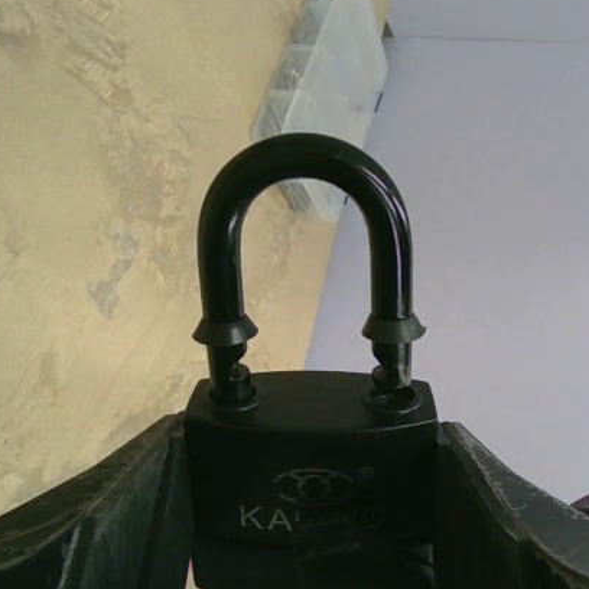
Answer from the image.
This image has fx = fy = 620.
1. How far off is the black padlock at (311, 441) from whoever took this picture in cm? Answer in JSON.
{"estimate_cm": 12.1}
2. The black padlock at (311, 441): how wide in cm? Answer in JSON.
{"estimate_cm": 4.1}
3. how long is the black padlock at (311, 441) actually, not in the image
Use cm. Answer in JSON.
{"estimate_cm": 7.6}
